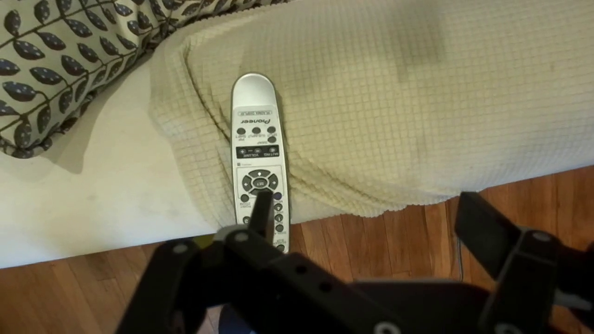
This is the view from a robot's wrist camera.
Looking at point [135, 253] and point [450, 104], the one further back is point [135, 253].
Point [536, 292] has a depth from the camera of 0.08 m.
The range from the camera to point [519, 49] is 0.29 m.
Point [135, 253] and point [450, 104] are 1.10 m apart.
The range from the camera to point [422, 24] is 0.30 m.
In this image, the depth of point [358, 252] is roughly 1.05 m.
